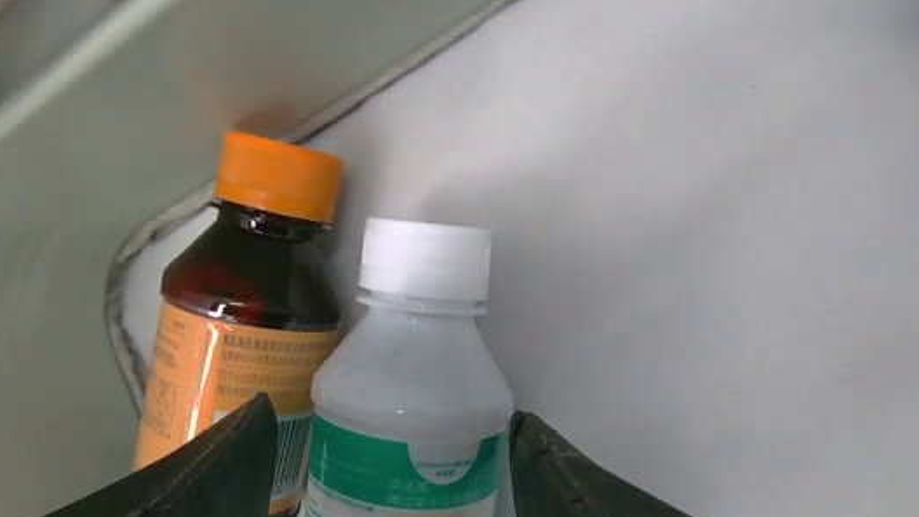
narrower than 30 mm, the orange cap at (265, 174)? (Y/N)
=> Y.
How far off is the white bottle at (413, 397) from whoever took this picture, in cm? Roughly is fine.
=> About 14 cm from the camera.
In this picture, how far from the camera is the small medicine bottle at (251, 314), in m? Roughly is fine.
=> I'd estimate 0.15 m.
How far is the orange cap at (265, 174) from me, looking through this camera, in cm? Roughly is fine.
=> Around 15 cm.
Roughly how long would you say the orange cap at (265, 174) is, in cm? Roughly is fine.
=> 3 cm, roughly.
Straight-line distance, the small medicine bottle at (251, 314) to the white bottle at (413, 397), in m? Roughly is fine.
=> My estimate is 0.04 m.
